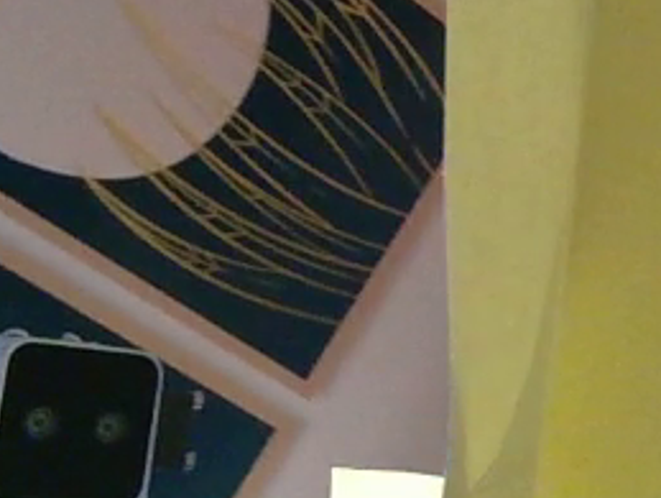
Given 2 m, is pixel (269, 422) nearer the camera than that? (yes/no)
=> Yes.
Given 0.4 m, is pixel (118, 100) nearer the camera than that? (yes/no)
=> No.
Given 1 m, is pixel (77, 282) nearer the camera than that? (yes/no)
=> Yes.
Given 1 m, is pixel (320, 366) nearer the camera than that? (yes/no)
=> Yes.
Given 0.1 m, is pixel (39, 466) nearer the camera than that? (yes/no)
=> No.
